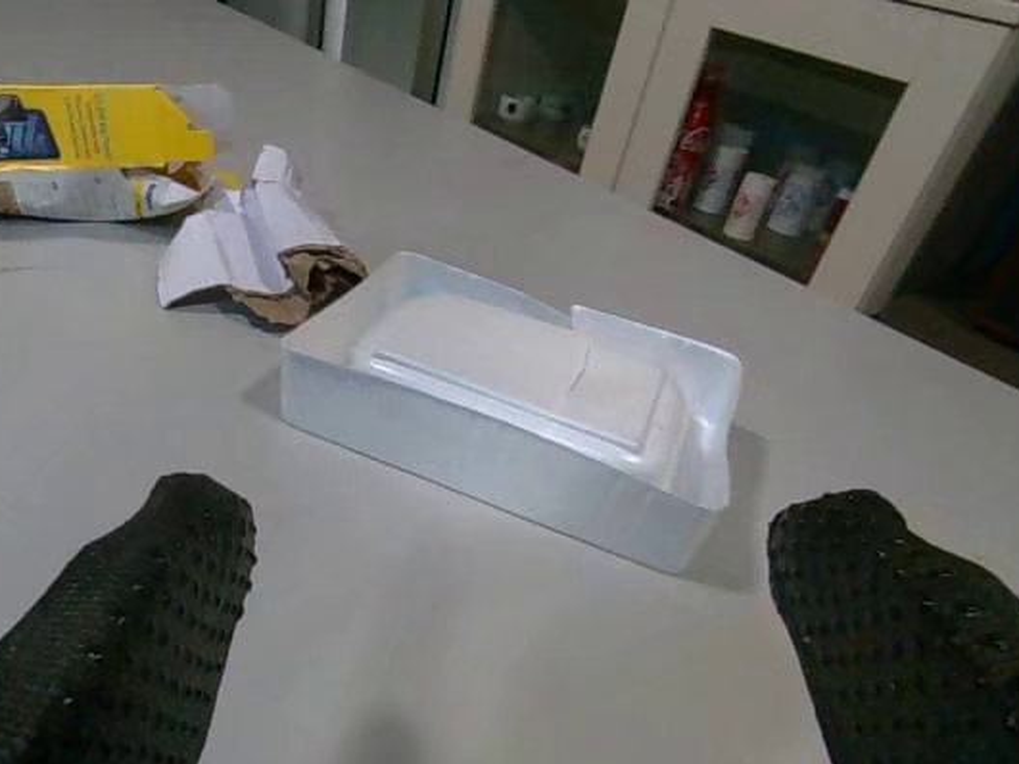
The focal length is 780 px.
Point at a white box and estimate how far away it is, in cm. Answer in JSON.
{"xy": [622, 484], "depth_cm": 24.1}
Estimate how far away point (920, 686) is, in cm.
7.1
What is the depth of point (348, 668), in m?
0.194
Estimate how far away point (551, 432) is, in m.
0.248
